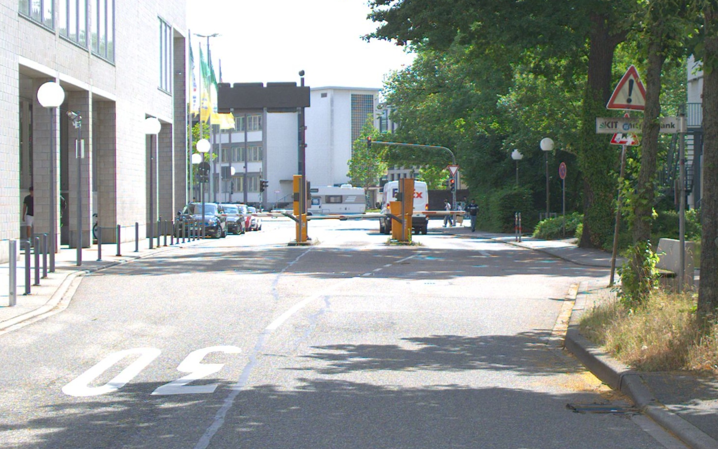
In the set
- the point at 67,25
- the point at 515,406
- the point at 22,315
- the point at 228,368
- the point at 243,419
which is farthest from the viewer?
the point at 67,25

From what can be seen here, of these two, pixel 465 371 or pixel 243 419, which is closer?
pixel 243 419

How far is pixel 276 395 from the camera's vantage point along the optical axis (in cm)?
1307

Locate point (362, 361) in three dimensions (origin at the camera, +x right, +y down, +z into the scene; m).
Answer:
(0.03, 1.28, 15.81)

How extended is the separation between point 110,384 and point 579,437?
4.48 m

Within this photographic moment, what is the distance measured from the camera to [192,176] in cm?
7805

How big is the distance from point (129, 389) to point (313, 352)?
3292mm

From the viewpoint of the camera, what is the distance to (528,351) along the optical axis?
17.1 meters

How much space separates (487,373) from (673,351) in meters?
1.75

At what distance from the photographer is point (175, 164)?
72.7 m

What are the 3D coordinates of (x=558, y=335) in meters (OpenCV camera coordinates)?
(2.26, 1.24, 19.00)

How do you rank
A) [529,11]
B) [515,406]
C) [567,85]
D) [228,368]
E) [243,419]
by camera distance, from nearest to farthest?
[243,419]
[515,406]
[228,368]
[529,11]
[567,85]

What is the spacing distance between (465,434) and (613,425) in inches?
50.0

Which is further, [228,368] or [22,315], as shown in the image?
[22,315]

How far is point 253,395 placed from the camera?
12985 mm

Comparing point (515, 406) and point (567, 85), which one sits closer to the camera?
point (515, 406)

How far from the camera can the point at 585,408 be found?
12791 mm

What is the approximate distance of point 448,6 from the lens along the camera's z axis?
4309cm

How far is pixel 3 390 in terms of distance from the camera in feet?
45.1

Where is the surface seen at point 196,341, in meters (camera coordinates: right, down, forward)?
(-1.73, 1.23, 17.84)

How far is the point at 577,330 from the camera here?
1987cm

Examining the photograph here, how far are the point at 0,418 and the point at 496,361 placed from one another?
18.5 feet

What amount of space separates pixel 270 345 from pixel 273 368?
2.32m
